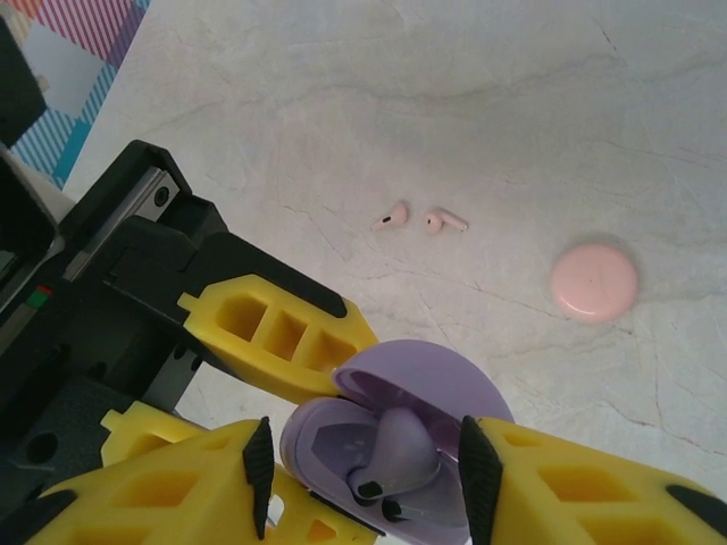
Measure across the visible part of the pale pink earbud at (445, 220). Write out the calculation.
Real span ≈ 2.8 cm
Edge pixels: (425, 222), (462, 219)
Span in pixels = √((462 - 425)² + (222 - 219)²) = 37 px
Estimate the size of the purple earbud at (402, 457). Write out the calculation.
Real span ≈ 1.7 cm
Edge pixels: (381, 496), (421, 424)
Span in pixels = √((421 - 381)² + (496 - 424)²) = 82 px
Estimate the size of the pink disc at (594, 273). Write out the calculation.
Real span ≈ 4.8 cm
Edge pixels: (594, 244), (594, 323)
Span in pixels = 323 - 244 = 79 px
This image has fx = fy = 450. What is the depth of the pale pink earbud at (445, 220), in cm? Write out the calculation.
Distance = focal length × real span / span in pixels = 450 × 2.8 / 37 = 34.1 cm
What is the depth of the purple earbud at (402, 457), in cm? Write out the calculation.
Distance = focal length × real span / span in pixels = 450 × 1.7 / 82 = 9.3 cm
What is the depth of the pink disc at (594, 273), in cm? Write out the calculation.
Distance = focal length × real span / span in pixels = 450 × 4.8 / 79 = 27.3 cm
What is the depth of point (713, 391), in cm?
25.2
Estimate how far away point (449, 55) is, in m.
0.356
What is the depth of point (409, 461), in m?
0.092
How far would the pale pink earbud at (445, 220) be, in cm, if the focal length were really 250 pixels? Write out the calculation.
Distance = focal length × real span / span in pixels = 250 × 2.8 / 37 = 18.9 cm
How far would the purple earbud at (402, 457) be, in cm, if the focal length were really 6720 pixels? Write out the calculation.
Distance = focal length × real span / span in pixels = 6720 × 1.7 / 82 = 139.3 cm
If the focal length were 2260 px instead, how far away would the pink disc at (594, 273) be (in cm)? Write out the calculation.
Distance = focal length × real span / span in pixels = 2260 × 4.8 / 79 = 137.3 cm
